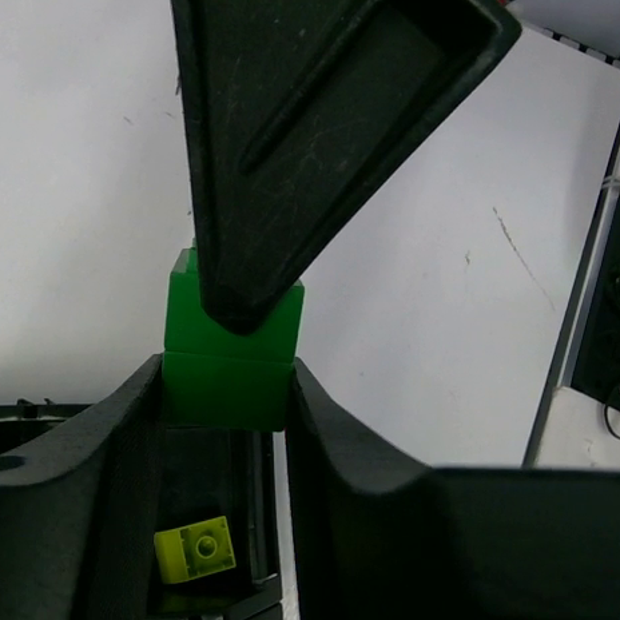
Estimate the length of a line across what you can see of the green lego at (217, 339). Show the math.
Real size: about 3.1 cm
Endpoints: (166, 334), (296, 347)
Size in pixels = sqrt((296 - 166)^2 + (347 - 334)^2) = 131 px
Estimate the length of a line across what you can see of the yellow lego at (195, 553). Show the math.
Real size: about 3.1 cm
Endpoints: (188, 525), (201, 577)
Size in pixels = sqrt((201 - 188)^2 + (577 - 525)^2) = 54 px
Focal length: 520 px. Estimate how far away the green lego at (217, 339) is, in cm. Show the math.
Depth = focal length * real size / size in pixels = 520 * 3.1 / 131 = 12.3 cm
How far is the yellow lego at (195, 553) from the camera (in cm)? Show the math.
Depth = focal length * real size / size in pixels = 520 * 3.1 / 54 = 29.9 cm
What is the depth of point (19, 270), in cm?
39.2
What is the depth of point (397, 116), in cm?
9.7
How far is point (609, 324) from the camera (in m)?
0.413
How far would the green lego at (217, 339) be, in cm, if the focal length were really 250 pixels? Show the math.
Depth = focal length * real size / size in pixels = 250 * 3.1 / 131 = 5.9 cm
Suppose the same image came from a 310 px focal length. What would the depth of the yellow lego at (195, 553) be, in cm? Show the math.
Depth = focal length * real size / size in pixels = 310 * 3.1 / 54 = 17.8 cm
